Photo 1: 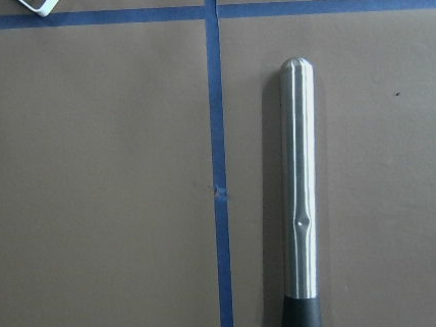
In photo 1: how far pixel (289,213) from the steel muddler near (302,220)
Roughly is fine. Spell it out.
One centimetre.
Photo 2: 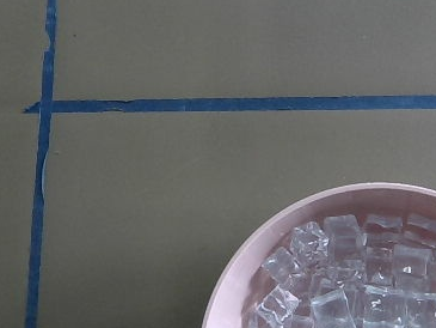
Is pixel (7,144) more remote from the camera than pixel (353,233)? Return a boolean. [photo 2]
True
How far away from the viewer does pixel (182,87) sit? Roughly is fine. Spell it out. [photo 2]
Forty-four centimetres.
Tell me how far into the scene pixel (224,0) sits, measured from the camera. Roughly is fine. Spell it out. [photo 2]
Forty-four centimetres.
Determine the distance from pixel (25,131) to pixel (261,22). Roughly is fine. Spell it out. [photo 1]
Nineteen centimetres.
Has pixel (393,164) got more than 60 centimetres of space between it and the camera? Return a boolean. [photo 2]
False
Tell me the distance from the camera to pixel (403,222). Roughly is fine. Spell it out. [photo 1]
Thirty-six centimetres.
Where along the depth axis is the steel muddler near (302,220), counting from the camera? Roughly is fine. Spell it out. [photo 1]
Thirty-four centimetres.
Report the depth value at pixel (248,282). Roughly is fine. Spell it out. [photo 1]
Thirty-six centimetres.
